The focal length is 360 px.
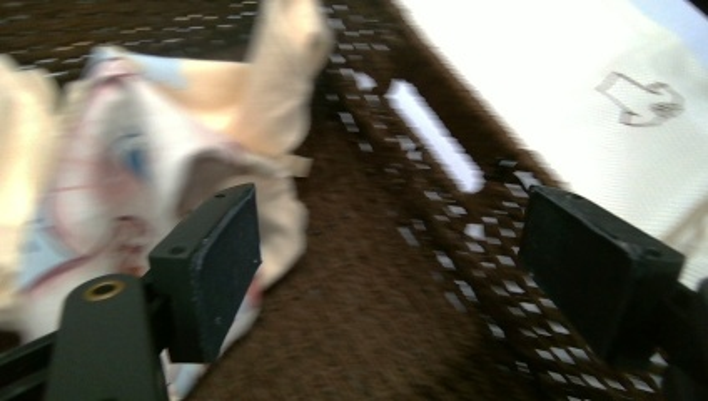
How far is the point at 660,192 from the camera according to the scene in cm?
28.4

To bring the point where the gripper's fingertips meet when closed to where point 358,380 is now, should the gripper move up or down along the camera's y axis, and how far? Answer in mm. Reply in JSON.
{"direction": "down", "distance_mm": 99}

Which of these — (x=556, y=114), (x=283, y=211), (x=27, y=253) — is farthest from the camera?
(x=556, y=114)

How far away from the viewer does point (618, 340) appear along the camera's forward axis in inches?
2.72

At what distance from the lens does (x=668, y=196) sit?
279 millimetres

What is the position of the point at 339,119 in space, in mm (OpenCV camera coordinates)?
(-10, -63, 284)

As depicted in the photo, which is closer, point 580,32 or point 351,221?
point 351,221

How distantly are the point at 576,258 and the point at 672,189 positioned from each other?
28.8 centimetres

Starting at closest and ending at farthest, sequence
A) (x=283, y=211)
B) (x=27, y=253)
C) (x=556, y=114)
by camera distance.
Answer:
(x=27, y=253) → (x=283, y=211) → (x=556, y=114)

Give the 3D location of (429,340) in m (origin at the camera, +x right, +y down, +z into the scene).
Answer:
(0.049, 0.088, 0.226)

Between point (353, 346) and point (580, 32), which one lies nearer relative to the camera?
point (353, 346)

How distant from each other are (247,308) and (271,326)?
2.1cm

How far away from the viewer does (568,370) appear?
0.647 ft

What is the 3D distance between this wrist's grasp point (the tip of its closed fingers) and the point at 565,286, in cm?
5.0

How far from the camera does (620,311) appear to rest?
0.068 meters

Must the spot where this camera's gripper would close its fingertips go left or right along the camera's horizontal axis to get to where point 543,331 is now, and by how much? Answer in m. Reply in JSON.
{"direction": "right", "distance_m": 0.096}

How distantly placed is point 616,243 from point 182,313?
8.4cm

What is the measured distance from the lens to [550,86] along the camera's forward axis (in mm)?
351

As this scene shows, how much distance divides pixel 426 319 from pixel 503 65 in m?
0.260

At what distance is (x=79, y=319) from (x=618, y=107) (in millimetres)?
421

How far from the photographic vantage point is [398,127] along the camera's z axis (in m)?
0.229

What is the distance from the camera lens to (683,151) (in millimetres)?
301

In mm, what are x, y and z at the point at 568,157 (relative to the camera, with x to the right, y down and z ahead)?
(188, -36, 313)

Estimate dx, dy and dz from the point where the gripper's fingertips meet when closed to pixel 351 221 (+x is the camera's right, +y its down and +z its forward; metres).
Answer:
(-0.011, 0.008, 0.140)

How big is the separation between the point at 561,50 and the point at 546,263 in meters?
0.378

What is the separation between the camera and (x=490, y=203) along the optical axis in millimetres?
191

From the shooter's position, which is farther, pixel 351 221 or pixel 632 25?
pixel 632 25
